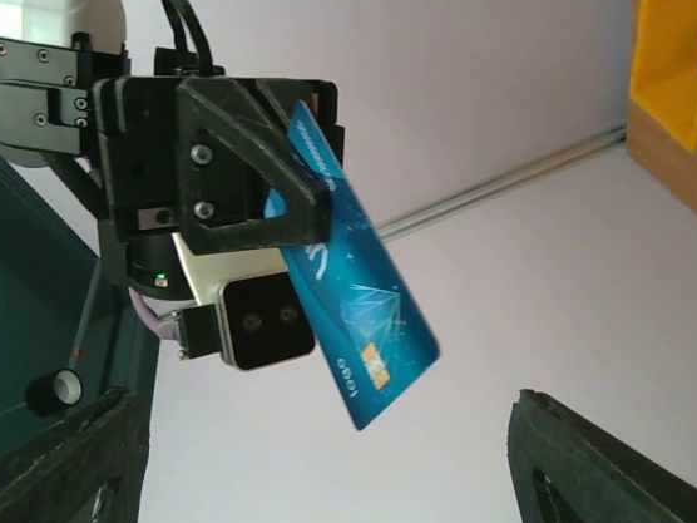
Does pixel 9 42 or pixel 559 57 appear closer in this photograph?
pixel 9 42

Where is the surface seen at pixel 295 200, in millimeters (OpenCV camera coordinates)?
(-15, -18, 140)

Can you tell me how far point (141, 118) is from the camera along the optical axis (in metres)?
0.17

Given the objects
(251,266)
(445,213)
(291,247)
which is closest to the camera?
(291,247)

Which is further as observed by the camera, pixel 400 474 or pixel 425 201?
pixel 425 201

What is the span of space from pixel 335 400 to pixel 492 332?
0.25 m

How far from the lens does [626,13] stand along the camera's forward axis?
71.5 cm

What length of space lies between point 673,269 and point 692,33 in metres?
0.31

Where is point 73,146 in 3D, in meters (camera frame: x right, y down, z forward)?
(-0.140, -0.059, 0.240)

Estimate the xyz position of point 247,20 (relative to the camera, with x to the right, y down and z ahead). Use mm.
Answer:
(-134, -320, 633)

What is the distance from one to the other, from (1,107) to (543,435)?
0.27 metres

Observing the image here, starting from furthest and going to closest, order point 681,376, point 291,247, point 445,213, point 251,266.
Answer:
1. point 445,213
2. point 681,376
3. point 251,266
4. point 291,247

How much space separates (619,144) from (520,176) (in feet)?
0.57

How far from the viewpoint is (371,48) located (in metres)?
0.69

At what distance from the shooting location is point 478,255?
826 millimetres

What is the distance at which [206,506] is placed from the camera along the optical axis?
0.70m

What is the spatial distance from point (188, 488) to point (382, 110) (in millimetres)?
642

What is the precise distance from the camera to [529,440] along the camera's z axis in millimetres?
88

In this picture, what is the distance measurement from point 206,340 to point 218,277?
0.03 metres

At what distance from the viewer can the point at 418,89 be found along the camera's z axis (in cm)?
74.9

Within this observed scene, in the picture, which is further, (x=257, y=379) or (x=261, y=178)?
(x=257, y=379)

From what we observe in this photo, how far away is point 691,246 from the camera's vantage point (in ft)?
2.33

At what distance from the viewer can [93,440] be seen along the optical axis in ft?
0.24
